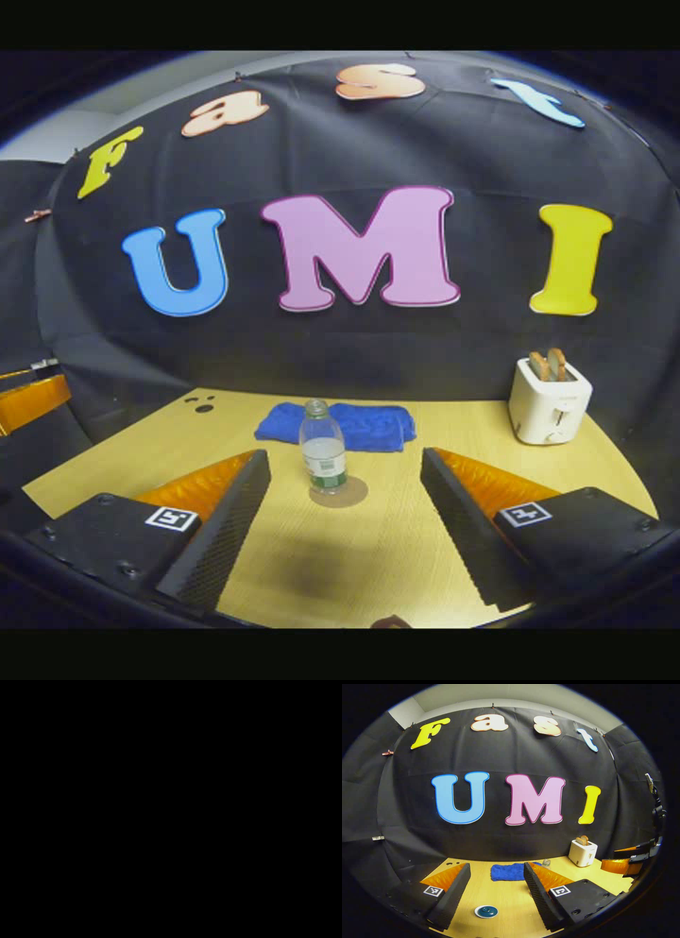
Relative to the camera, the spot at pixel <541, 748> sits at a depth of 21.6 inches.
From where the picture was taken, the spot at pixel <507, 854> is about 26.5 inches away.
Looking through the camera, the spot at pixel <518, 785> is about 22.3 inches away.
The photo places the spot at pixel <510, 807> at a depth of 23.5 inches.
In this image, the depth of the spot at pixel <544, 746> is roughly 21.6 inches.
